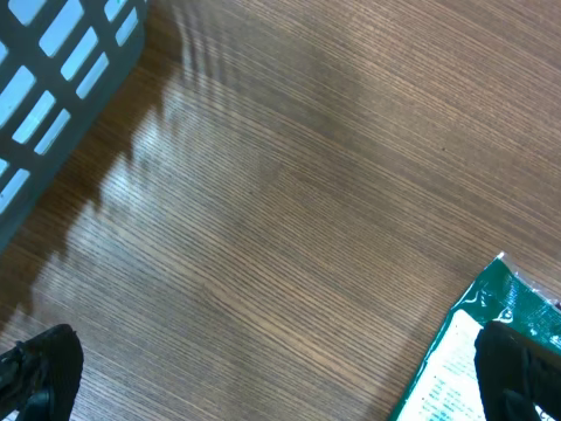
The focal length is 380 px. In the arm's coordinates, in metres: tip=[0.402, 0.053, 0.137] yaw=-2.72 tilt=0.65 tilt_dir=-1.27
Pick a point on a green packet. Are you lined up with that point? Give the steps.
Green packet: pixel (503, 298)
Spot straight below the gripper: (254, 307)
Gap right in the image ≈ 0.163 m
Gap up in the image ≈ 0.007 m
Image right, in the arm's axes = (cos(yaw), sin(yaw)) = (cos(-2.72), sin(-2.72)) = (-0.912, -0.409)
Image up, in the arm's axes = (-sin(yaw), cos(yaw)) = (0.409, -0.912)
Move = gap right × image right + gap up × image up = 0.163 × (-0.912, -0.409) + 0.007 × (0.409, -0.912) = (-0.146, -0.073) m
New position = tip + move = (0.402, 0.053) + (-0.146, -0.073) = (0.256, -0.020) m
Distance to move = √((-0.146)² + (-0.073)²) = 0.163 m
Lined up (within 0.02 m)? 0.163 ≥ 0.02, so no
